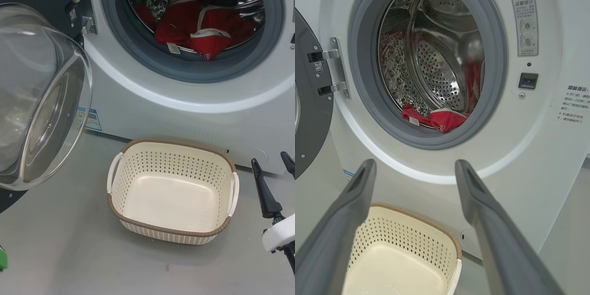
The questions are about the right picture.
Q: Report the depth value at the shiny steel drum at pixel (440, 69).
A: 73.1 cm
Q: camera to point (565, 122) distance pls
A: 29.3 cm
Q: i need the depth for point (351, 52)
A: 40.4 cm
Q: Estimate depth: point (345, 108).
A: 48.2 cm
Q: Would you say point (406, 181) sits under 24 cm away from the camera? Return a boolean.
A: False
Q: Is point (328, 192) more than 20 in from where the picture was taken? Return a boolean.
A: True
